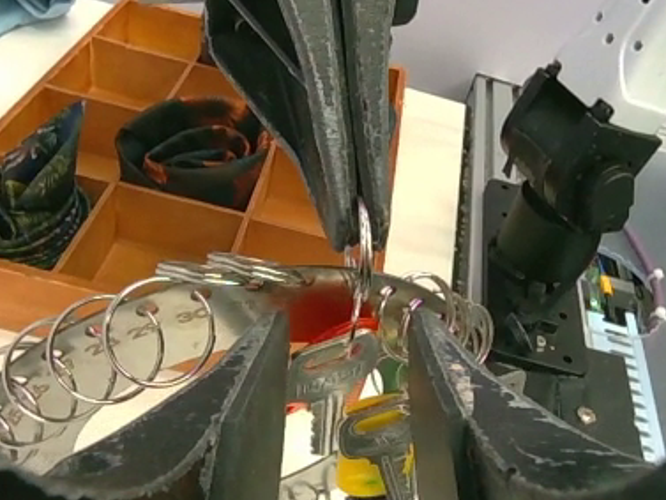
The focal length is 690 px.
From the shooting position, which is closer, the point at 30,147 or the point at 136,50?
the point at 30,147

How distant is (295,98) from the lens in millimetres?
157

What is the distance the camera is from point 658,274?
20.53 inches

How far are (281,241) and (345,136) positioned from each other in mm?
291

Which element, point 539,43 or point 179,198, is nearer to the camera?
point 179,198

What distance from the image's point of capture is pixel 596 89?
0.391 m

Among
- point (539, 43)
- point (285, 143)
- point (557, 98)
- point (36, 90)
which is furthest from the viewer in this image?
point (539, 43)

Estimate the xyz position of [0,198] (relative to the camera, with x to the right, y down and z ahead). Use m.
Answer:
(-0.174, -0.027, 0.366)

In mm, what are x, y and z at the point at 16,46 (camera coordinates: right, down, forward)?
(-276, -178, 606)

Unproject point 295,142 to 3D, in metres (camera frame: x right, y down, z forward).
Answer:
(-0.009, -0.026, 0.164)

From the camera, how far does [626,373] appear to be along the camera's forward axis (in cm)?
45.0

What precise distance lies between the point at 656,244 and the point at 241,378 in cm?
55.2

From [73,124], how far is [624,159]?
1.046 feet

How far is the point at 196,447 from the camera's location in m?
0.080

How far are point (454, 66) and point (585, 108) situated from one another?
36.2 centimetres

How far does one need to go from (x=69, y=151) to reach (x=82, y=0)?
0.389 metres

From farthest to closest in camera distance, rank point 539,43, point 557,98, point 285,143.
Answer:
point 539,43, point 557,98, point 285,143

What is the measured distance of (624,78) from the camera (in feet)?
1.251

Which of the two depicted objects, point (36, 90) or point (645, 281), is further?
point (645, 281)

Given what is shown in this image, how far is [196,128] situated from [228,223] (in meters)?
0.076

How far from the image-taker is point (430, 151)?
620 mm

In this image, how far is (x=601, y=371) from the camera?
17.58 inches

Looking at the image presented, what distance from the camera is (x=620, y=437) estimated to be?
409 millimetres
